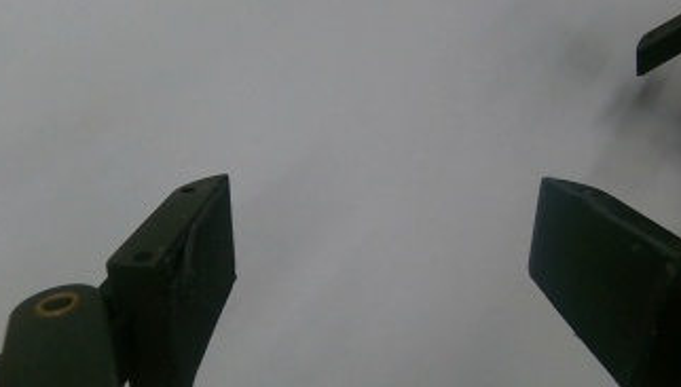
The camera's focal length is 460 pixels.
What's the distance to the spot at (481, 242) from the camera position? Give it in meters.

Roughly 0.224 meters.

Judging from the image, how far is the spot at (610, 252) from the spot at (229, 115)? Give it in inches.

Best guess: 7.3 inches.

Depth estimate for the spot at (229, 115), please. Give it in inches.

The camera is 9.0 inches from the spot at (229, 115).

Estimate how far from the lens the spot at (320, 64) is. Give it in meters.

That's 0.258 meters.

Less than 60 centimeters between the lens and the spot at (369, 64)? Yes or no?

Yes.

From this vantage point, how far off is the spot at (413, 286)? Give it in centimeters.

20.5 centimeters or so.

